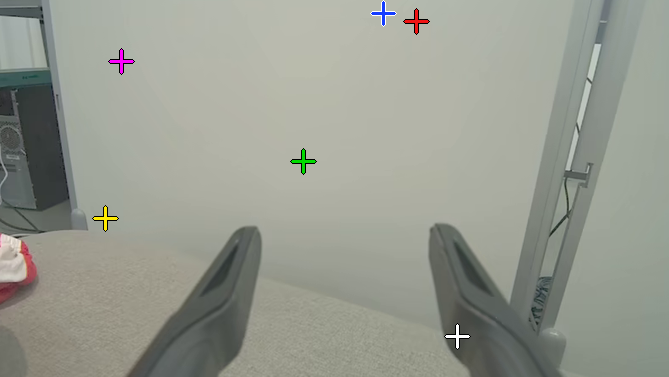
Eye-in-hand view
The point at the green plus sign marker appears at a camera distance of 71.0cm.
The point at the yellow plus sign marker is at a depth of 95.0cm.
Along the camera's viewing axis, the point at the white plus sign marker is 8.4cm out.
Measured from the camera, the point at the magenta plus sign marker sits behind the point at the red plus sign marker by 22.8cm.
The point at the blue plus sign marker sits 59.8cm from the camera.
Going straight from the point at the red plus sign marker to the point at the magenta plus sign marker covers 58.3cm.
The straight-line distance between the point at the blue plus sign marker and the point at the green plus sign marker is 26.6cm.
